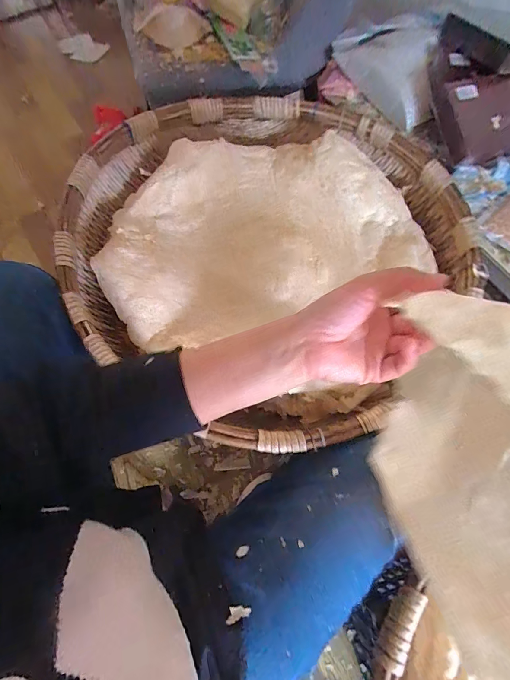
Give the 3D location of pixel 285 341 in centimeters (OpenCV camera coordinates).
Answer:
(2.5, 0.1, 27.7)

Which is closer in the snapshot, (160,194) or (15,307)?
(15,307)

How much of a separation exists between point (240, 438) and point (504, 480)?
0.289 meters

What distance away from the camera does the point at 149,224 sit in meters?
0.646

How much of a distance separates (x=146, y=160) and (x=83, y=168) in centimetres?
17.5

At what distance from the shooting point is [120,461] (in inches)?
32.57

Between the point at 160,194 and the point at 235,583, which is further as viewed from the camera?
the point at 160,194

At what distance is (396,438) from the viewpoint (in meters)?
0.407

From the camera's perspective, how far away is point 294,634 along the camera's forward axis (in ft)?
1.229

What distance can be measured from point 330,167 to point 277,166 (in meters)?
0.112

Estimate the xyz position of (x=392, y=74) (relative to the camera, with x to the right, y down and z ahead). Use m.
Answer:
(0.293, -0.565, 0.728)

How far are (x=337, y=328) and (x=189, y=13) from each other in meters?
0.708

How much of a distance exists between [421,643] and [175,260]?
64.7 centimetres

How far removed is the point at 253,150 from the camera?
0.712m

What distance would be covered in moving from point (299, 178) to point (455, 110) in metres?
0.302

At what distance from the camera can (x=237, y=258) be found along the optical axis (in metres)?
0.636

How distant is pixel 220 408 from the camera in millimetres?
294

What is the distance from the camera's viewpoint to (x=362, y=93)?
2.468 feet

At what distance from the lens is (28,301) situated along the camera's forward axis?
1.491 feet

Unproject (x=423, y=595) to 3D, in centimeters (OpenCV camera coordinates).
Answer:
(19.6, 29.8, 39.9)

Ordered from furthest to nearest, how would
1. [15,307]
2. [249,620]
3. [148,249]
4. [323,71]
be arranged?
[323,71] → [148,249] → [15,307] → [249,620]

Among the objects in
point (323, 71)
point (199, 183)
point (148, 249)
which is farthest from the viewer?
point (323, 71)

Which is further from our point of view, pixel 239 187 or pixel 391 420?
pixel 239 187
